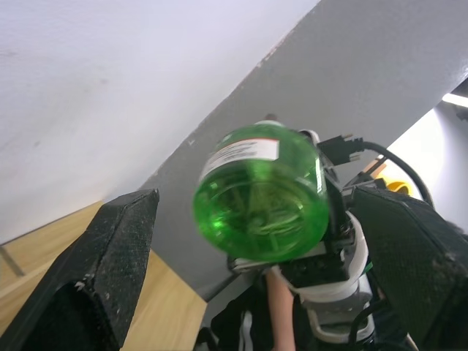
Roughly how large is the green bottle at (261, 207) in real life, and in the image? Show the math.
Physical span ≈ 6.8 cm
Edges: (261, 122), (261, 260)
Apparent span = 260 - 122 = 138 px
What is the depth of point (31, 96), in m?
0.188
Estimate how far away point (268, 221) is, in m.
0.126
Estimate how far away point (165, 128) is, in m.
0.507
